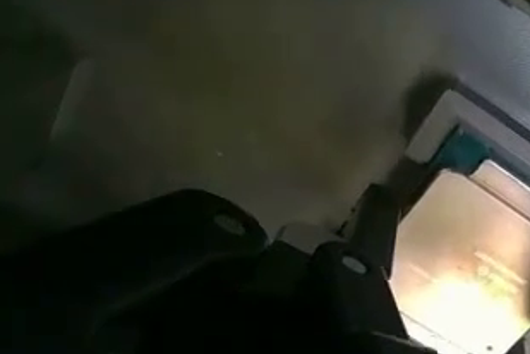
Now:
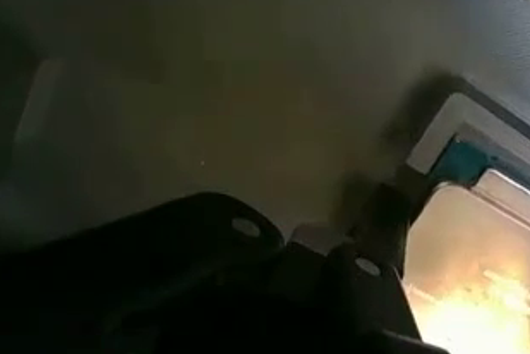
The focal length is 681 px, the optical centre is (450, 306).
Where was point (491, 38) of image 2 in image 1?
[481, 42]
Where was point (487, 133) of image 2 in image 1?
[479, 126]
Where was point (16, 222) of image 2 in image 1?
[49, 208]
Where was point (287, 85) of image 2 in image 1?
[298, 83]
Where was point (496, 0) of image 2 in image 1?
[485, 8]
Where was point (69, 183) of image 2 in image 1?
[98, 172]
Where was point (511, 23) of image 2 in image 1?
[499, 28]
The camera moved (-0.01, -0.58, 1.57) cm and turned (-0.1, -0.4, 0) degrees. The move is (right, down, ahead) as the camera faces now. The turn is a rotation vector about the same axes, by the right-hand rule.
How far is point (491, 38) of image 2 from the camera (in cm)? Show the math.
Same point in image 1: (481, 42)
Lens distortion: small
With the camera's turn undone = (481, 42) rotated by (0.1, 0.4, 0) degrees = (486, 41)
Parallax in x = 486 − 491 = -5 px, too small to triangulate
Depth ≈ 13.2 cm
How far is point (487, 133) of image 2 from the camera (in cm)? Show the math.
Same point in image 1: (479, 126)
Lens distortion: small
With the camera's turn undone = (479, 126) rotated by (0.1, 0.4, 0) degrees = (484, 125)
Parallax in y = 125 − 133 = -8 px, too small to triangulate
Depth ≈ 13.2 cm
